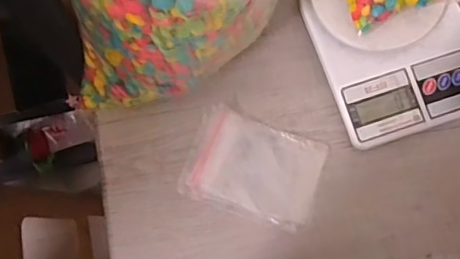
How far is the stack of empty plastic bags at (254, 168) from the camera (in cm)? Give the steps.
Edges: (197, 146), (316, 191)
Real size ≈ 12.2 cm
Size in pixels = √((316 - 197)² + (191 - 146)²) = 127 px
Focal length ≈ 550 px
Depth = focal length × real size / size in pixels = 550 × 12.2 / 127 = 52.8 cm
